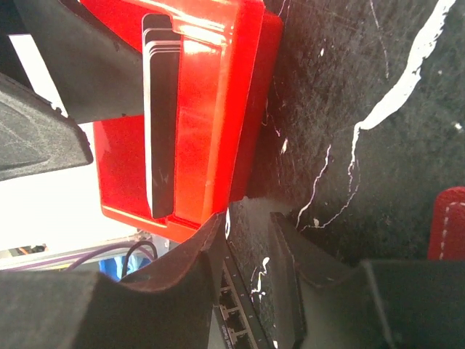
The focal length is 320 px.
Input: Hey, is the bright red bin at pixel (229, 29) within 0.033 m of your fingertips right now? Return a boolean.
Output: False
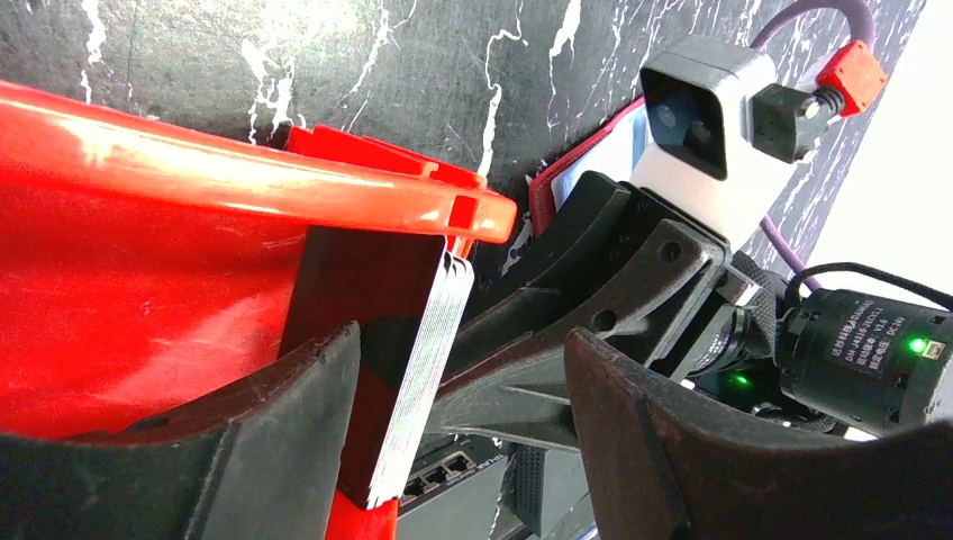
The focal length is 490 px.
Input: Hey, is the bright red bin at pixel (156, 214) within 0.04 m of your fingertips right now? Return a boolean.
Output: False
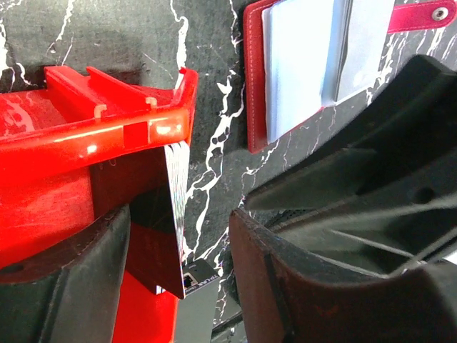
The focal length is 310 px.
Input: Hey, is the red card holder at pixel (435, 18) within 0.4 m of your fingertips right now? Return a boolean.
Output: True
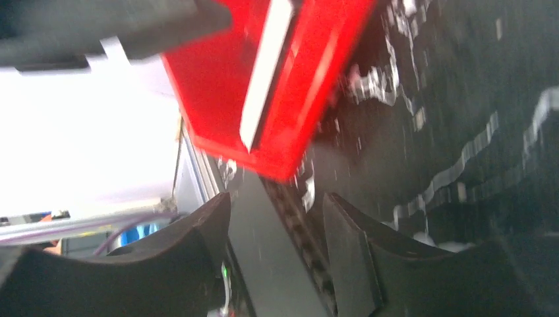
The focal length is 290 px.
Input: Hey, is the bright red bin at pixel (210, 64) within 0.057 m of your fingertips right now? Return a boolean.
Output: False
